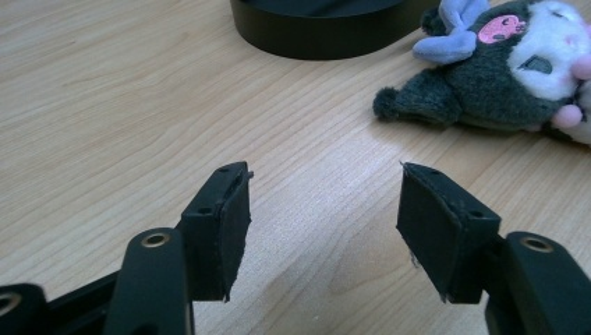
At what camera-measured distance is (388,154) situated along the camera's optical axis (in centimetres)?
15.7

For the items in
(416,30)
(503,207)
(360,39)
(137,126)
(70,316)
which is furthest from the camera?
(416,30)

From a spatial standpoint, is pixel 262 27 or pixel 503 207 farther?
pixel 262 27

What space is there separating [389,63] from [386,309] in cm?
15.8

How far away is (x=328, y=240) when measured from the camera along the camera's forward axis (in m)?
0.130

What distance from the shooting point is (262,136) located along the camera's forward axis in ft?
0.558

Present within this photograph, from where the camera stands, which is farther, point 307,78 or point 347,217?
point 307,78

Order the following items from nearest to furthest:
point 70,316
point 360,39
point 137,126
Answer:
point 70,316 → point 137,126 → point 360,39

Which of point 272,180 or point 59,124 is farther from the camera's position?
point 59,124

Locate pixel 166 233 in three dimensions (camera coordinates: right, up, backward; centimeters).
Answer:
(-2.9, -1.5, -6.8)

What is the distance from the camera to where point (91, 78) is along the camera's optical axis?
213 millimetres

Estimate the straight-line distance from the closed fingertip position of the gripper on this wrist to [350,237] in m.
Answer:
0.033

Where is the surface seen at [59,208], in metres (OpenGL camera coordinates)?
(-0.116, -0.021, -0.148)

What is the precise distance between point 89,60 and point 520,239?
0.279 meters

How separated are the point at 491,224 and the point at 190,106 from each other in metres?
0.171

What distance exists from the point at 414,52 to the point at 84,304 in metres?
0.167

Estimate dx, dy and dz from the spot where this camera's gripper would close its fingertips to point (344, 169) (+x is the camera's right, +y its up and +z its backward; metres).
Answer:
(0.015, 0.005, -0.040)

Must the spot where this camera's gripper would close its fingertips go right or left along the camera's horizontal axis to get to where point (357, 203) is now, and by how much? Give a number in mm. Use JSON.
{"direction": "right", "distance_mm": 19}

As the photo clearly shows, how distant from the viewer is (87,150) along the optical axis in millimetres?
171

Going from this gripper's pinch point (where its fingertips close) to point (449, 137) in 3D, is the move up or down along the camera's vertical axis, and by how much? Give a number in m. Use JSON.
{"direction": "up", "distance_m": 0.022}

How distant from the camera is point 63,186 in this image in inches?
6.15

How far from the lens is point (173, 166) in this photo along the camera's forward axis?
0.526 ft

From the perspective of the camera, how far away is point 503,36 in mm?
139

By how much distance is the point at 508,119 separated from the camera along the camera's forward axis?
0.139 m

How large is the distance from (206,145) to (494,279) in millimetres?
142

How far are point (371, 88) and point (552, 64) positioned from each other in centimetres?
8.8

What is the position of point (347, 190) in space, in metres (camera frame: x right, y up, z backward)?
(0.026, -0.011, -0.145)
